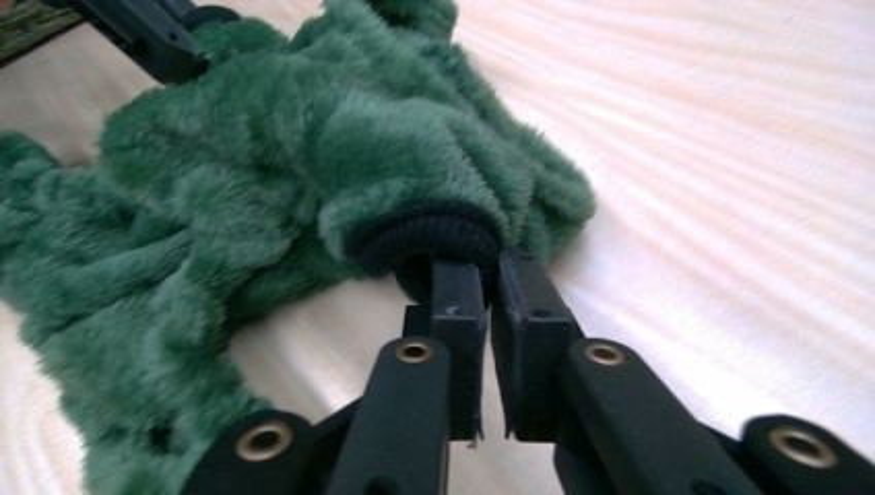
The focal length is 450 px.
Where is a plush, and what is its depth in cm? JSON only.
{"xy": [339, 159], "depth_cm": 10.5}
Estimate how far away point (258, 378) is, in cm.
14.8
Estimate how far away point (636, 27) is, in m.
0.21
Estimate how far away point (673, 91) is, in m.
0.19
